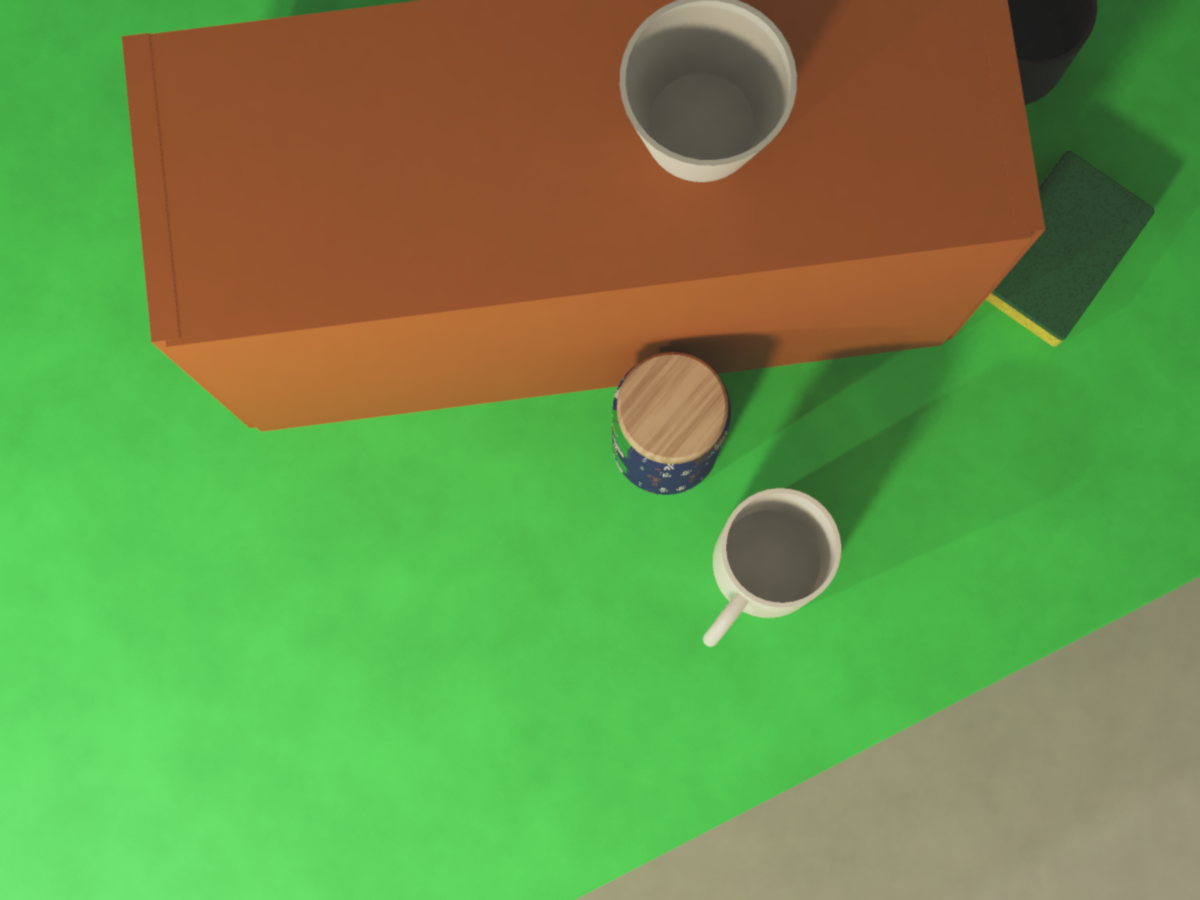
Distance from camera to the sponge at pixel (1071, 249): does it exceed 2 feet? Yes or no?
Yes

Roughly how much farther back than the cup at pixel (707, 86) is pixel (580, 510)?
0.9 feet

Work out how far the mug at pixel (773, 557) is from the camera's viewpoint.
4.5 feet

